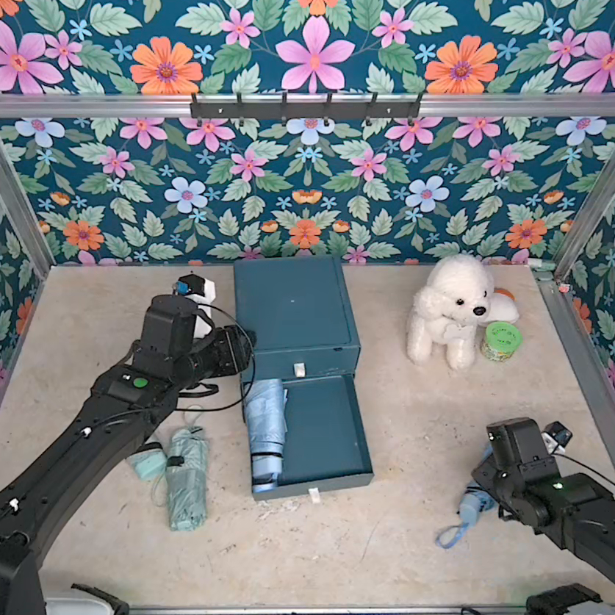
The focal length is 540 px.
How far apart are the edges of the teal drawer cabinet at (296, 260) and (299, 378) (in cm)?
21.0
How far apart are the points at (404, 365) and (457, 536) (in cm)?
32.5
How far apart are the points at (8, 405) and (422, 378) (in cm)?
78.6
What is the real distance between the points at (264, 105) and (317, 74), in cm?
10.3
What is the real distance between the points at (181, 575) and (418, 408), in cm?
50.0
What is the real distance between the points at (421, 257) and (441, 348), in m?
0.28
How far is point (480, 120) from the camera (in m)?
1.00
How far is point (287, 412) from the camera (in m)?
0.89
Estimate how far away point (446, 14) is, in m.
0.85
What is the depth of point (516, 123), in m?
1.00
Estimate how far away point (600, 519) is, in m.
0.57
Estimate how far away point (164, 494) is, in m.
0.88
